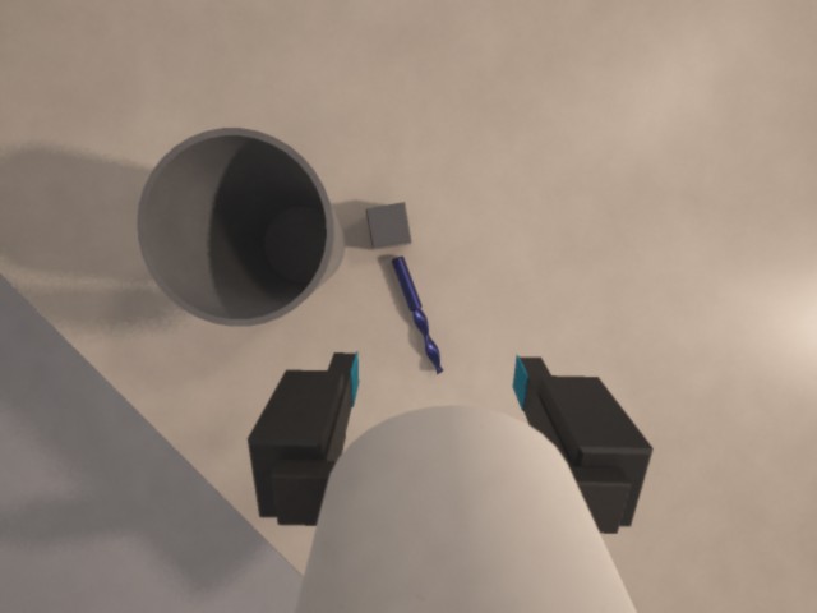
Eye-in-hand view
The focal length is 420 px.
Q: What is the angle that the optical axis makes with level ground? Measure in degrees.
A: about 85°
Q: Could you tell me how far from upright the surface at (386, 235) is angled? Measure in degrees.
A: about 90°
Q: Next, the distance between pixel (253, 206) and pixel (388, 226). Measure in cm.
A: about 8 centimeters
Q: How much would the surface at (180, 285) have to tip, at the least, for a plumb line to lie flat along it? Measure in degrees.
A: about 6°
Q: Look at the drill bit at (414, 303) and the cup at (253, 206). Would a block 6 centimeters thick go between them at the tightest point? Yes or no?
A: no
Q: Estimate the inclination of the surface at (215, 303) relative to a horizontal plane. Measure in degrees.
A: about 84°
